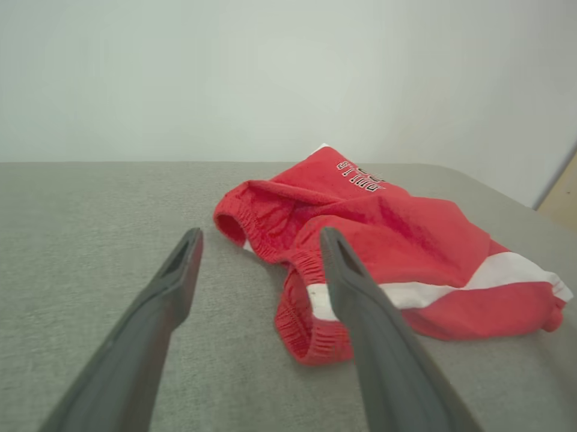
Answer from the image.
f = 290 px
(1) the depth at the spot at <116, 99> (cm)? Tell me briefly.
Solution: The depth of the spot at <116, 99> is 49.3 cm.
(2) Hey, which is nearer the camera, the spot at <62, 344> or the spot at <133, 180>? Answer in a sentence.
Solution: Comparing the spot at <62, 344> with the spot at <133, 180>, the nearer to the camera is the spot at <62, 344>.
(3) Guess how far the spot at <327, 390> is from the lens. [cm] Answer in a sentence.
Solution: The estimated depth of the spot at <327, 390> from the camera is 17.6 cm.
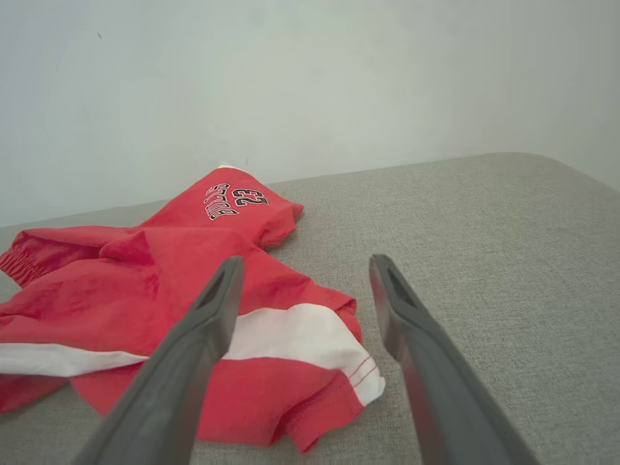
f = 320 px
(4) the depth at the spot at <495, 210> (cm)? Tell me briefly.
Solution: The depth of the spot at <495, 210> is 31.0 cm.
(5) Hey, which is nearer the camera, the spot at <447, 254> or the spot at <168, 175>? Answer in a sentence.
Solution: Comparing the spot at <447, 254> with the spot at <168, 175>, the nearer to the camera is the spot at <447, 254>.
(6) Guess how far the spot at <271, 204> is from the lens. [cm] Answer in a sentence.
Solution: The estimated depth of the spot at <271, 204> from the camera is 32.4 cm.
